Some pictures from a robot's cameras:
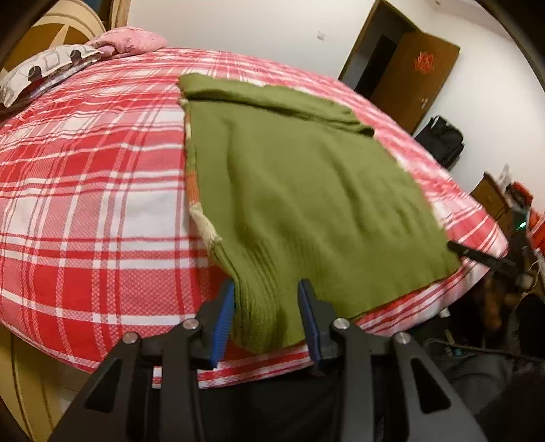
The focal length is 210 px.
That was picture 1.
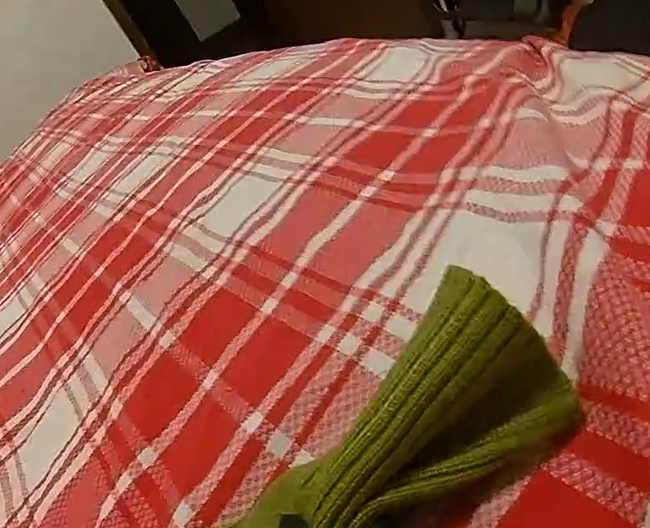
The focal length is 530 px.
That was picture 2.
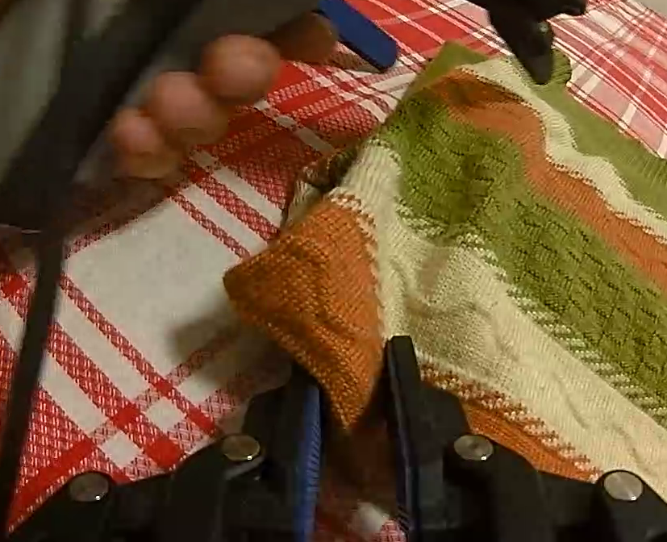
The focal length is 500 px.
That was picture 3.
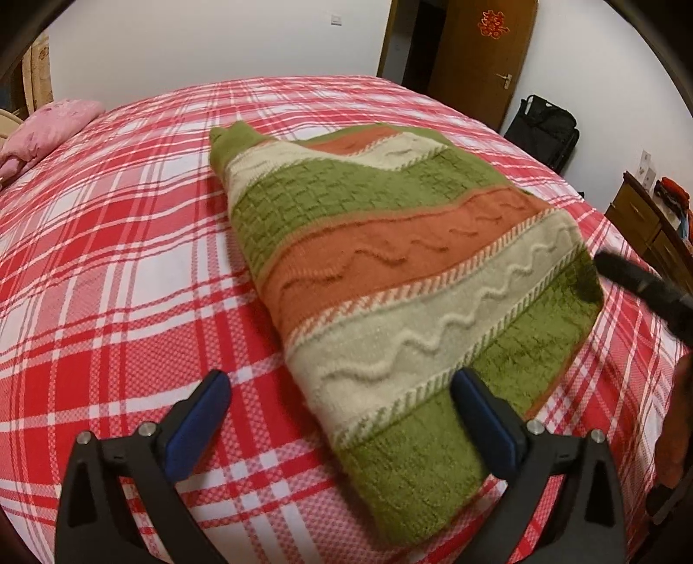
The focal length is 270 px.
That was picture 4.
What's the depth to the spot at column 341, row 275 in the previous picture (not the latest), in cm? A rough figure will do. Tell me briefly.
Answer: Its depth is about 10 cm.
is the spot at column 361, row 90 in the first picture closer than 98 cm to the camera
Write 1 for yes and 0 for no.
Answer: 0
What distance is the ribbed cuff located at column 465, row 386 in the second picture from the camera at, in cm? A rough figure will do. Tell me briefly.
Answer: Close to 11 cm.
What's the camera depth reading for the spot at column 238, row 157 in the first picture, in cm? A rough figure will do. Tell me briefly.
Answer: It's 18 cm away.
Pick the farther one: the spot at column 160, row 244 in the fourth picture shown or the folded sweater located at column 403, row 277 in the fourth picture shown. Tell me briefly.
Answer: Probably the spot at column 160, row 244 in the fourth picture shown.
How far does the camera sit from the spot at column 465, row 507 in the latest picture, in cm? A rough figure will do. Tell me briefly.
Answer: Somewhere near 9 cm.
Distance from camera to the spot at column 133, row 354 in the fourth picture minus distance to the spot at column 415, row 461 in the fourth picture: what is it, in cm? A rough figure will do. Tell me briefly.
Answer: Around 3 cm deeper.
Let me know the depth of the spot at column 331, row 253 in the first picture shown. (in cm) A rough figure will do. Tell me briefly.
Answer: Maybe 16 cm.
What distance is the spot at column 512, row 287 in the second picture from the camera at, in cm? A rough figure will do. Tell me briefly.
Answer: Somewhere near 15 cm.
